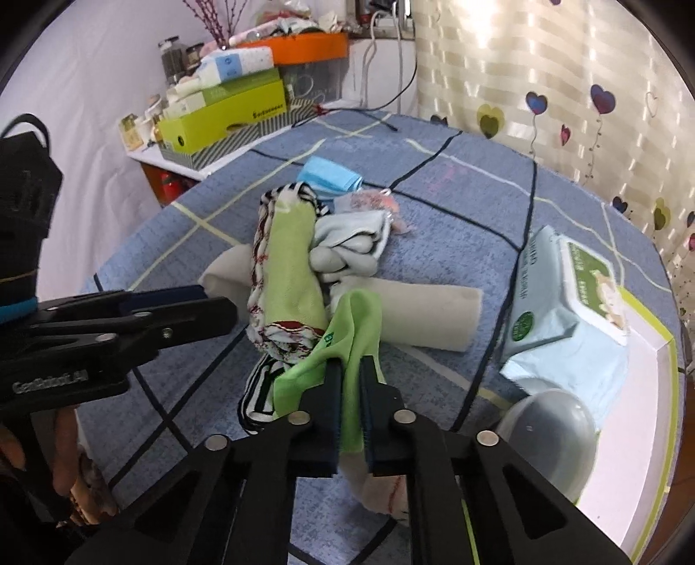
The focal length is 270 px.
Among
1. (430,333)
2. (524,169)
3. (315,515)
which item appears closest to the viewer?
(315,515)

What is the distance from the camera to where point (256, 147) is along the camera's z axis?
0.391 m

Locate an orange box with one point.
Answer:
(300, 48)

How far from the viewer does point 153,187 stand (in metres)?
0.802

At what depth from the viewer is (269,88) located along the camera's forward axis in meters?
0.452

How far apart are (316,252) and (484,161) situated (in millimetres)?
356

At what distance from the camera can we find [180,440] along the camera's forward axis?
5.69 inches

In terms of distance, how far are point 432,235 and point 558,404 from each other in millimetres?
192

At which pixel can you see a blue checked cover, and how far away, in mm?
[435,244], 242 mm

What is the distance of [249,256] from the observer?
0.173m

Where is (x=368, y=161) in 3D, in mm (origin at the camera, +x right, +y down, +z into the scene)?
(30, -188, 340)

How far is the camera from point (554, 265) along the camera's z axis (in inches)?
5.92

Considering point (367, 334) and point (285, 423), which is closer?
point (285, 423)

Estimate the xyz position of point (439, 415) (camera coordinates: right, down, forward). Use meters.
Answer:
(0.060, 0.078, 0.154)

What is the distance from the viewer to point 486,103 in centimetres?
37.6

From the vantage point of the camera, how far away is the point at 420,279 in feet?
0.720

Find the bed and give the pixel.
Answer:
(456, 217)

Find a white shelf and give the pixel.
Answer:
(190, 173)

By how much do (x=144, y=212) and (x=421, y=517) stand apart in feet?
4.027

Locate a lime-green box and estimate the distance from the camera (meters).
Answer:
(226,120), 0.418 meters

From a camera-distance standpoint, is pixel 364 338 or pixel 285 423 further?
pixel 364 338

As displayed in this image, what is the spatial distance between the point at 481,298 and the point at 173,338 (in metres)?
0.175

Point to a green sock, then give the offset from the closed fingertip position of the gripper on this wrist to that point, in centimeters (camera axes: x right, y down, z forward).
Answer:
[348,330], offset (0.0, -1.9, -0.1)
